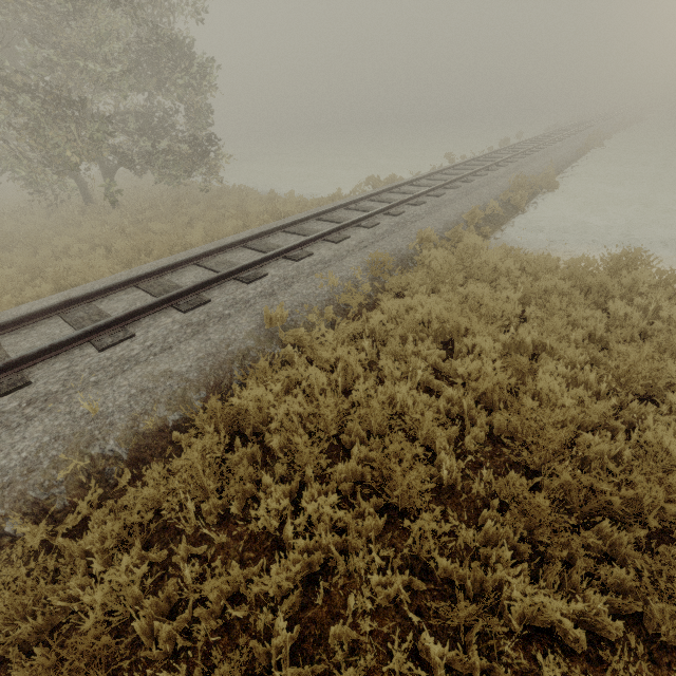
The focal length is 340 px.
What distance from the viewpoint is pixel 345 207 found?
37.0ft

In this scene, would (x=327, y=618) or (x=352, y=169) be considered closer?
(x=327, y=618)

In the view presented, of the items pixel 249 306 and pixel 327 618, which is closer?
pixel 327 618

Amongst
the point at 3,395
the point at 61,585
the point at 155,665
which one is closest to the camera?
the point at 155,665

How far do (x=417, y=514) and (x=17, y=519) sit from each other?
386 centimetres

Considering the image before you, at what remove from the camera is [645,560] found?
2.73 metres

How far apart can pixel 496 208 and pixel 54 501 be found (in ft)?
40.8

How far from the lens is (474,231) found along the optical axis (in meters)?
9.84

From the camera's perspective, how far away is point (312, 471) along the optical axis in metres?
3.67

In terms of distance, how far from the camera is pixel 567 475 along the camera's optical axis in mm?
3092

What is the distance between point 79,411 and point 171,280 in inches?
145

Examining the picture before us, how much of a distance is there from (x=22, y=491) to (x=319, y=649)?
334 centimetres

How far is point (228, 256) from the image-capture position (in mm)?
8297

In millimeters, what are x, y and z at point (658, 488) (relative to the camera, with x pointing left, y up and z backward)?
(-2775, -1303, -2926)

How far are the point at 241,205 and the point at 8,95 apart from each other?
746 cm

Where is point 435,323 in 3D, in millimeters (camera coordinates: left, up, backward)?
(-1643, 240, -5684)

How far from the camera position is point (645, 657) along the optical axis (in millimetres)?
2504

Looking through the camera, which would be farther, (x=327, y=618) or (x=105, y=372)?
(x=105, y=372)

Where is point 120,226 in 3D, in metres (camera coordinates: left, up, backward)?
(7.31, 3.75, -11.38)

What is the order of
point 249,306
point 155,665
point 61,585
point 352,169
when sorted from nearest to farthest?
1. point 155,665
2. point 61,585
3. point 249,306
4. point 352,169

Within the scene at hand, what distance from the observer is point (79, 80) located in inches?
419
